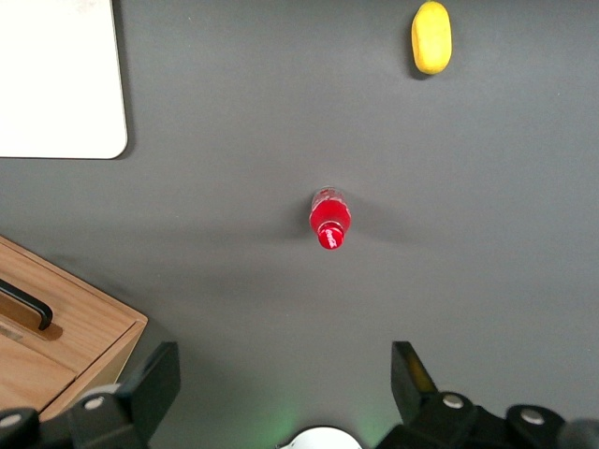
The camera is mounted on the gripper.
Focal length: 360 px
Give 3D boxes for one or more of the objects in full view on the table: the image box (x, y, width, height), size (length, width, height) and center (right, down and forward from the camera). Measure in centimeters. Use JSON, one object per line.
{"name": "red bottle", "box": [310, 187, 41, 63], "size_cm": [4.4, 4.3, 19.5], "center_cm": [3.9, -2.3, 46.9]}

